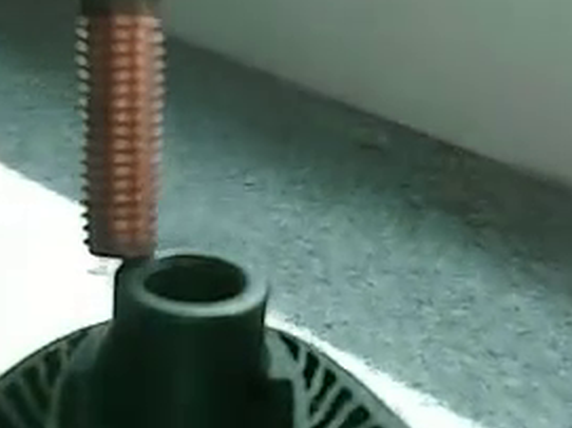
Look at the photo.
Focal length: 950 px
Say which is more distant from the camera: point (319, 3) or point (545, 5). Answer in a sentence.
Point (319, 3) is further away.

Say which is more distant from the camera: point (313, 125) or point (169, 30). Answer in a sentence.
Point (169, 30) is further away.

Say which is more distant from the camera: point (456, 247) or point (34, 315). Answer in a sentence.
Point (456, 247) is further away.

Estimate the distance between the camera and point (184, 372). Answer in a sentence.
Point (184, 372) sits about 109 millimeters away.

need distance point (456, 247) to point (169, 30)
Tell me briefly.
Somewhere around 284 millimeters.

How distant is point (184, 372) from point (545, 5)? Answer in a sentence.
I get 403 millimeters.

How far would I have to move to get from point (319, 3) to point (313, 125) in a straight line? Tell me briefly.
Close to 76 millimeters.

